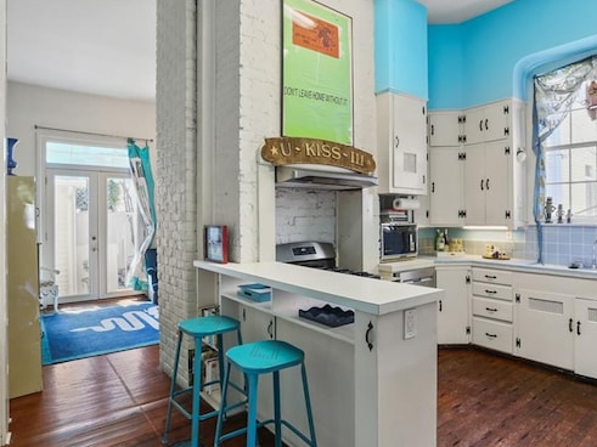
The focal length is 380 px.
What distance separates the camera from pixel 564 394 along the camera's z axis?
2807 mm

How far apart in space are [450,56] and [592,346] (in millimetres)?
3284

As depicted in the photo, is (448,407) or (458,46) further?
(458,46)

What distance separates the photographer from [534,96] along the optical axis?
391 centimetres

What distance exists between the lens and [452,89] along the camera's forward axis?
4249mm

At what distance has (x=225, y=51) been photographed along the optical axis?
9.79 feet

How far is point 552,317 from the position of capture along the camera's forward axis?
3205 millimetres

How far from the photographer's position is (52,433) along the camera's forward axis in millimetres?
2581

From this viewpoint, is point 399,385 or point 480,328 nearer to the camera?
point 399,385

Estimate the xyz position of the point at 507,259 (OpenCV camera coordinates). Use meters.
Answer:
(2.23, 0.38, 3.92)

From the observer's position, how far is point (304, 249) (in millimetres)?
3369

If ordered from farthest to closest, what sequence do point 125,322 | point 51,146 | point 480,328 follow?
point 51,146, point 125,322, point 480,328

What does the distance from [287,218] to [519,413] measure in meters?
2.29

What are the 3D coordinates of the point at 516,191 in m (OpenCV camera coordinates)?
(2.26, -0.33, 3.80)

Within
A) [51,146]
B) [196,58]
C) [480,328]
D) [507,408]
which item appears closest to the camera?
[507,408]

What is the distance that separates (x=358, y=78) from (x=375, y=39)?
1.64 feet

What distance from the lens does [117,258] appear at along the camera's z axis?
6.80m

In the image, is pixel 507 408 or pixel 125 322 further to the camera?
pixel 125 322

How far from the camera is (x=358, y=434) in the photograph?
161cm

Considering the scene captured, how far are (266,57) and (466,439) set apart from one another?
2.98m

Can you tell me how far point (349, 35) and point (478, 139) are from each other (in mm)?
1808

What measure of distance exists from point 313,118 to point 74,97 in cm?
491

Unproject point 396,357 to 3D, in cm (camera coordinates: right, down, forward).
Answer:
(42, 56, 157)
